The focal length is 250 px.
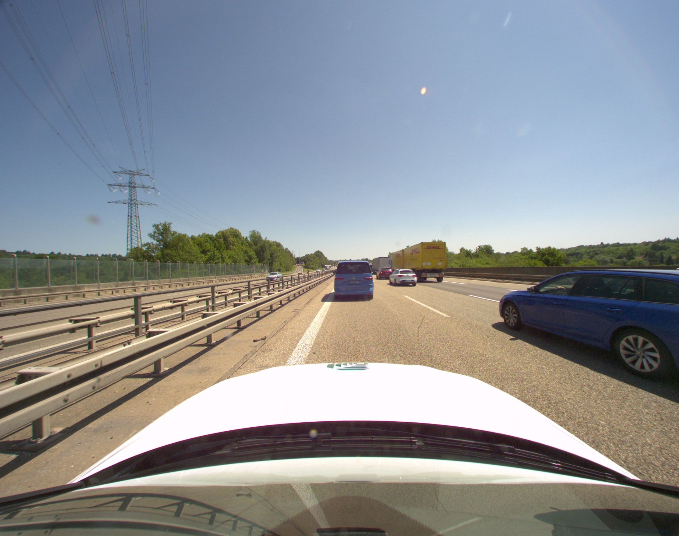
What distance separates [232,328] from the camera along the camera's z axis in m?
5.94

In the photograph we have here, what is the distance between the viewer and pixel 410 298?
480 inches

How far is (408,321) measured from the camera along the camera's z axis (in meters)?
6.93

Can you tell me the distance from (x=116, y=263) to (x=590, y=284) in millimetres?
36015

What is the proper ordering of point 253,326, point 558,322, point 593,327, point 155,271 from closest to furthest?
point 593,327 → point 558,322 → point 253,326 → point 155,271

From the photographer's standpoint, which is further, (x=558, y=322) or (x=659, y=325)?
(x=558, y=322)

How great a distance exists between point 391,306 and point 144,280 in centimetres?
3281

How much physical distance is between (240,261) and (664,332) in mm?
69299

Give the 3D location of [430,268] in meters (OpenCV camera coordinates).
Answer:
(8.54, 0.17, 25.35)

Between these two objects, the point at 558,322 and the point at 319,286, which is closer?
the point at 558,322

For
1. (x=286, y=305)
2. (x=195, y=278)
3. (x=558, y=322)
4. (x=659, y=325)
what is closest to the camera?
(x=659, y=325)

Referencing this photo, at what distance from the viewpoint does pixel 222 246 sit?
76.3 meters

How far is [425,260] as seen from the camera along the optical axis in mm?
25390

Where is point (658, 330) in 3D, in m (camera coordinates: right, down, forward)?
(4.04, 0.82, 3.27)

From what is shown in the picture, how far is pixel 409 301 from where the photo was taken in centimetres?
1106

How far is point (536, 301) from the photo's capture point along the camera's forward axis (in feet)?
17.5

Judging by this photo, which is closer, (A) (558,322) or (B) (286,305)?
(A) (558,322)

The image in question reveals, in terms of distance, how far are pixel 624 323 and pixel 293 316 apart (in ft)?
23.1

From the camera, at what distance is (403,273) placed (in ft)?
67.3

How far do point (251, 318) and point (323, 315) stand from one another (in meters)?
2.14

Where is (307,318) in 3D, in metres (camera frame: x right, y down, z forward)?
(-1.09, 1.53, 7.52)

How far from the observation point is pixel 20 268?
18857mm

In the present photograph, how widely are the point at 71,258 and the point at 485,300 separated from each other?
107 ft
